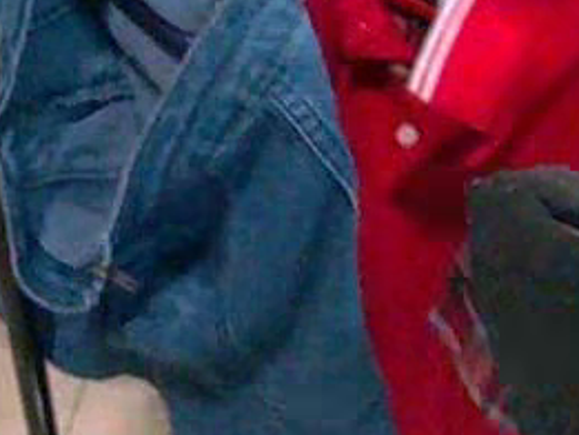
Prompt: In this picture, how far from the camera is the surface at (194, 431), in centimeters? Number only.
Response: 58.9

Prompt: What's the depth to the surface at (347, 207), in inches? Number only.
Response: 15.1

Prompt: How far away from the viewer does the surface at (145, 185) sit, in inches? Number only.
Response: 15.5

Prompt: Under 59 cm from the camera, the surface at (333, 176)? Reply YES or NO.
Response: YES.

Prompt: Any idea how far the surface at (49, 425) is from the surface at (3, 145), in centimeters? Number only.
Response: 28.7

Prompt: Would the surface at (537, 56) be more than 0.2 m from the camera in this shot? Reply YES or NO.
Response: YES.

